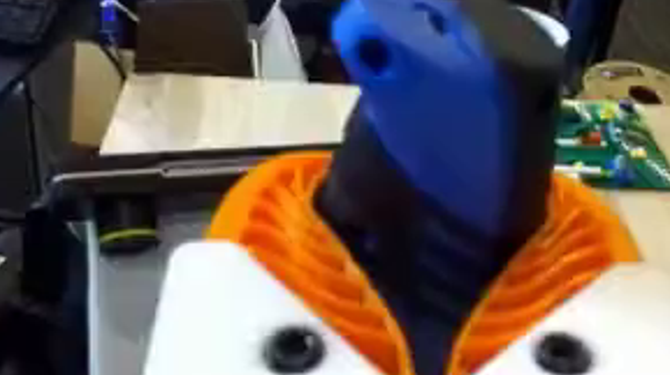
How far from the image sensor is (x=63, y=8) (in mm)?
914

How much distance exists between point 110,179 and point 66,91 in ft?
2.776

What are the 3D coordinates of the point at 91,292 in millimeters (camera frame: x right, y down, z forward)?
(-81, 35, 294)

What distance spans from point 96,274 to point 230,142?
547 mm

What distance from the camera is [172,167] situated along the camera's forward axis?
0.951 ft

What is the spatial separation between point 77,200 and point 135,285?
34 millimetres

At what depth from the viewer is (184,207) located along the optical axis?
0.296 m

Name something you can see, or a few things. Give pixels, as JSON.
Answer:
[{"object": "blue handle", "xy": [443, 105]}]

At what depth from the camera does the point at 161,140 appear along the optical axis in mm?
827

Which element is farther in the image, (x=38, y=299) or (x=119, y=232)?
(x=38, y=299)

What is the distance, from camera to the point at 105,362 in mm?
294

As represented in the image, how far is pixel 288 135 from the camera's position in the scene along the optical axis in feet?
2.789

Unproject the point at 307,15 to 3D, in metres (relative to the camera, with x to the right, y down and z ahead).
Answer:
(-0.086, -0.542, 2.646)

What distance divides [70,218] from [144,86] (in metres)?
0.615

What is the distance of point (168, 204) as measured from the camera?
0.962 feet

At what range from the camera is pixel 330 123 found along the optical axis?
0.872 m
